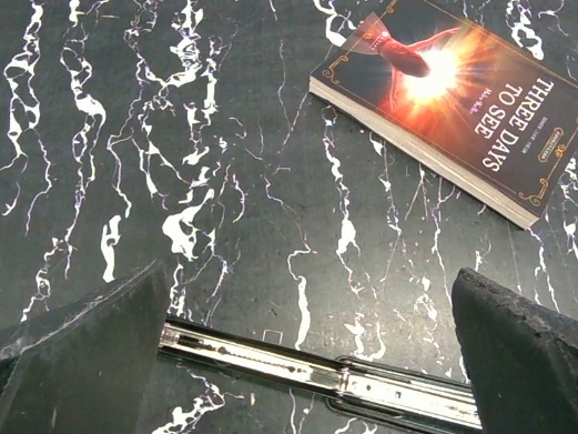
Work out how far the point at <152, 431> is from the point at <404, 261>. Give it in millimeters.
roughly 210 mm
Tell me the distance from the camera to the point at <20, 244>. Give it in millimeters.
Looks like 368 mm.
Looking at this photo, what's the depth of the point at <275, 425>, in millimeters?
It's 319 mm away.
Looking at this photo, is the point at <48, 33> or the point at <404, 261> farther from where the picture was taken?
I think the point at <48, 33>.
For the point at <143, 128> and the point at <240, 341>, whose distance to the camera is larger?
The more distant is the point at <143, 128>.
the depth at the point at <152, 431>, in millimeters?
That's 321 mm.
